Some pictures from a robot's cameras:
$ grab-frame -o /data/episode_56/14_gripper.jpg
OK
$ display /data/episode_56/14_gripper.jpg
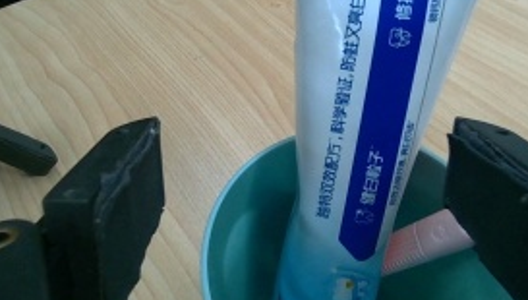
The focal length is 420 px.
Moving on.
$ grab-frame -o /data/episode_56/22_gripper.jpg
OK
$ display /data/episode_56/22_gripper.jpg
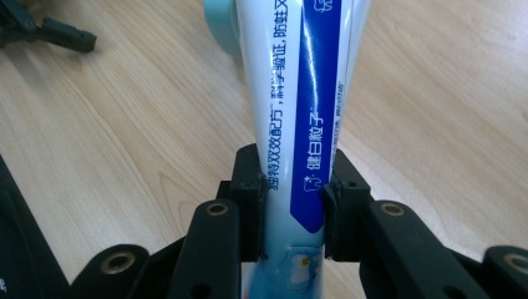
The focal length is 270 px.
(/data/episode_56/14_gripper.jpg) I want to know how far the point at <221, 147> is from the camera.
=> 26.8cm
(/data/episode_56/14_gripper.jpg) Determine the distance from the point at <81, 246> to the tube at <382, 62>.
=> 7.4cm
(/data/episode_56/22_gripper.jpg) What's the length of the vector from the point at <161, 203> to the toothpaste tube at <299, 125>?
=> 16.8cm
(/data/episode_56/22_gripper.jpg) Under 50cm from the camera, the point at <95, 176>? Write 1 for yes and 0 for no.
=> 1
